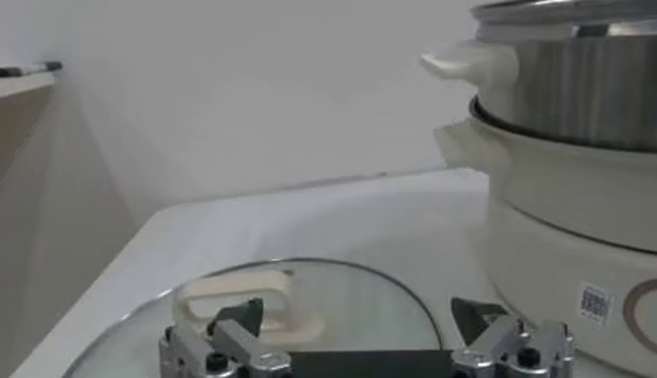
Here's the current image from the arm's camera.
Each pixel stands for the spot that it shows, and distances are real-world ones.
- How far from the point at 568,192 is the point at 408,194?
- The actual distance between the point at 408,194 and the point at 568,192 is close to 33.2 cm.
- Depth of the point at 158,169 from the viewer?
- Seen from the camera, the point at 158,169 lies at a depth of 67.4 cm.
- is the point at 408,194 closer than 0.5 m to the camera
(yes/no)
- No.
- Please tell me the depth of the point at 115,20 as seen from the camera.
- Along the camera's viewing axis, the point at 115,20 is 60.6 cm out.
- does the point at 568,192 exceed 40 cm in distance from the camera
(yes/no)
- No.
